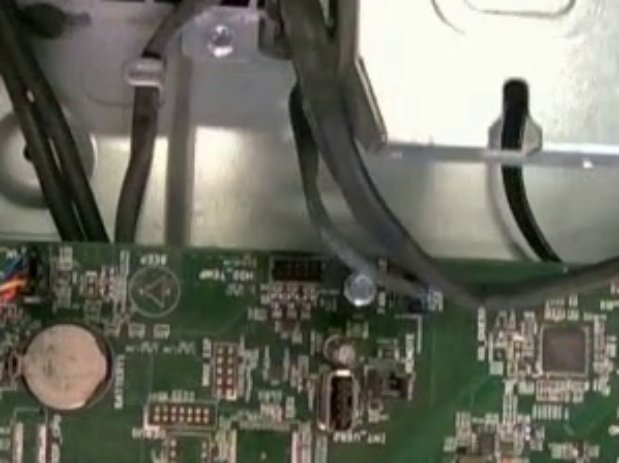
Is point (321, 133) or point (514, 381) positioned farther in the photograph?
point (514, 381)

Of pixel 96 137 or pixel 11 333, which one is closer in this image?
pixel 11 333

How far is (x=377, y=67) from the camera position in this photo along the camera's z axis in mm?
126

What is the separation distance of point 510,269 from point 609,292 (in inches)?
1.04

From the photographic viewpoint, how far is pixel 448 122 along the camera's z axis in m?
0.126

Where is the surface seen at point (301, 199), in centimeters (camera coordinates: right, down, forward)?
(-0.2, -0.8, 22.0)

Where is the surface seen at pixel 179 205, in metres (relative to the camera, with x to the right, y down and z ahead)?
(-0.035, -0.007, 0.216)

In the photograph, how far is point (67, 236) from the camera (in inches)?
8.13

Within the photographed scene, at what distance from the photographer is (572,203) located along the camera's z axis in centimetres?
22.7

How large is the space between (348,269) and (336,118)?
0.073 meters

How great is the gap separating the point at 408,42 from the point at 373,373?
9.7cm

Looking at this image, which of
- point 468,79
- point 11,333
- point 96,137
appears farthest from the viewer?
point 96,137

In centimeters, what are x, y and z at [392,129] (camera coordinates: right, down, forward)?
(1.2, -1.5, 12.5)

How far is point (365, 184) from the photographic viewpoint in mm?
145

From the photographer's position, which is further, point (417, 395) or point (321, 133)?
point (417, 395)

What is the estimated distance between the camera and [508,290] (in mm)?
198

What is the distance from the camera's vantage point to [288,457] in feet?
0.649

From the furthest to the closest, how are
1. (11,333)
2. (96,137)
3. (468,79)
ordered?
(96,137) → (11,333) → (468,79)

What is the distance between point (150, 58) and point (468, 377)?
11.5 cm

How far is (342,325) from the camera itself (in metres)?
0.203

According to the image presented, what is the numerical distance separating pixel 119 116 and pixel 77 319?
0.189 ft

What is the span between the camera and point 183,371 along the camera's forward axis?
0.647ft

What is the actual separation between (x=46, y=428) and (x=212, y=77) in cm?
10.0
